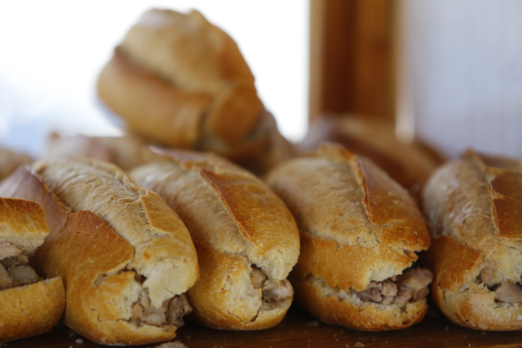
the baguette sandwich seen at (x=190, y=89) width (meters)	0.081
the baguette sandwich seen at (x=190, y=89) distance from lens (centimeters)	43.2
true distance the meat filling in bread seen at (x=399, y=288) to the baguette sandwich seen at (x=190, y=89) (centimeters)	18.6
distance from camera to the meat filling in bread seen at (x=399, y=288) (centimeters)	31.9
